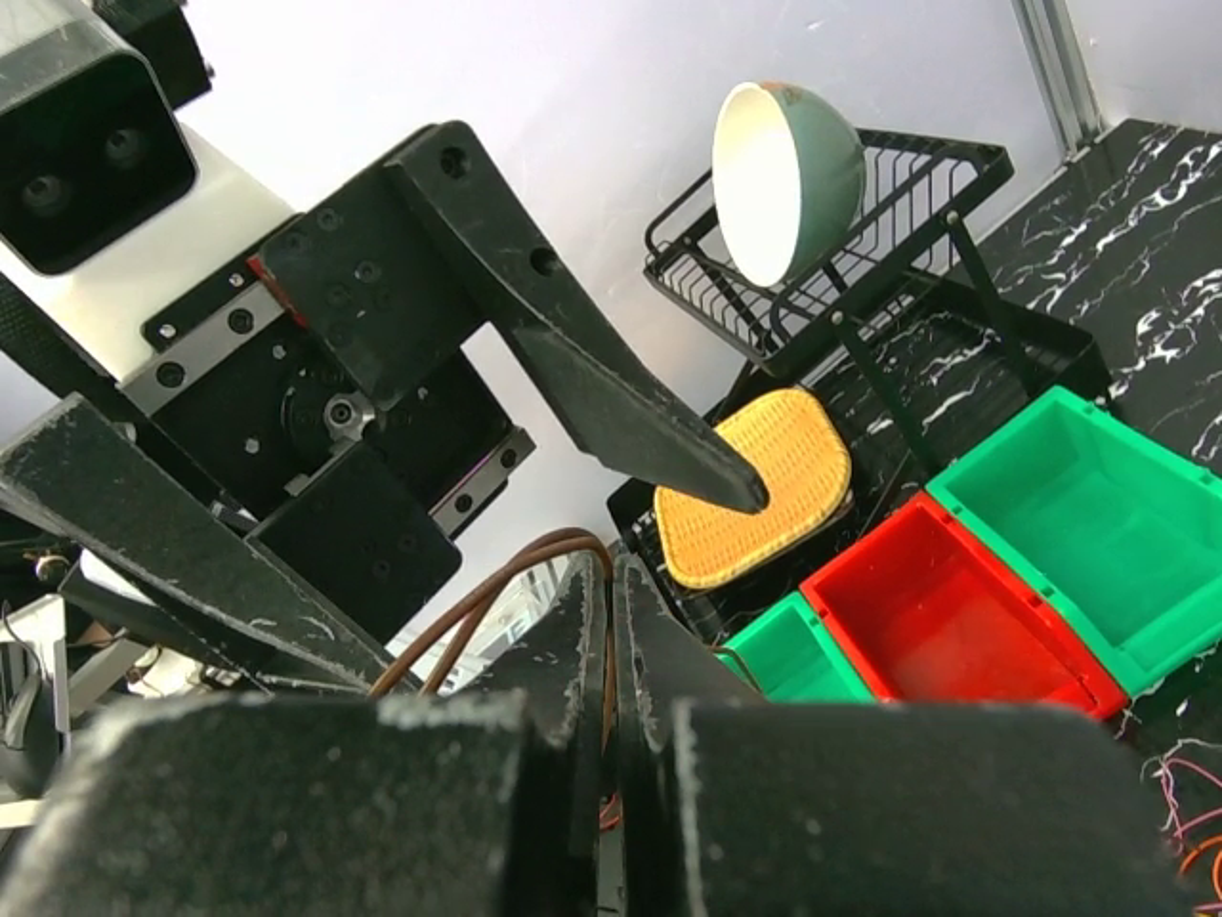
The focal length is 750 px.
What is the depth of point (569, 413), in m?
0.206
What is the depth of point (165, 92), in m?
0.157
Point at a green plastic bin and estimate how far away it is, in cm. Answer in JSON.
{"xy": [1096, 514], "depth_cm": 54.6}
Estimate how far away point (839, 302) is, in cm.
48.3
